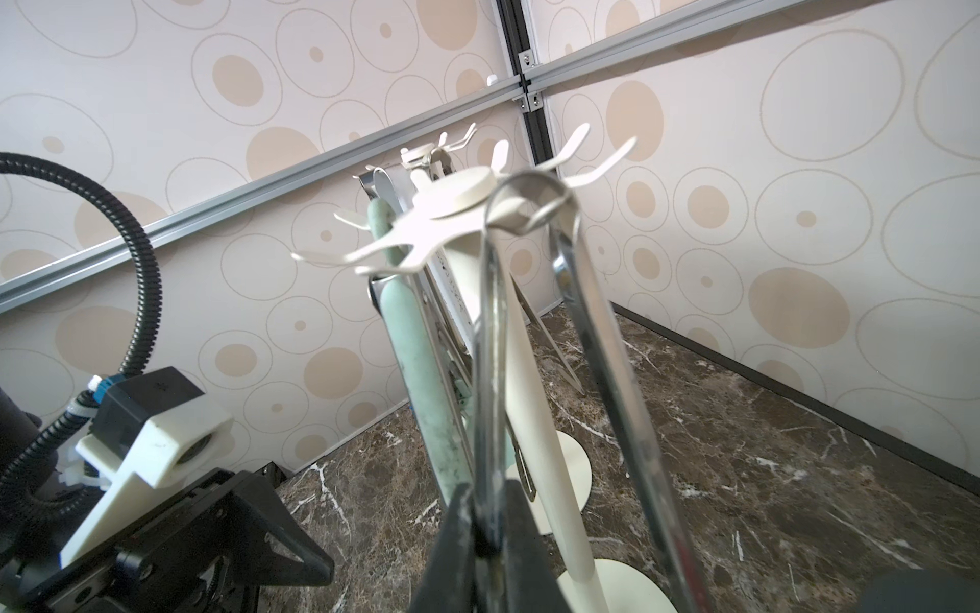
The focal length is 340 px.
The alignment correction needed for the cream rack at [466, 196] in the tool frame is 0.7 cm left and 7.0 cm up.
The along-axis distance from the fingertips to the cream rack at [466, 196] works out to 3.8 cm.
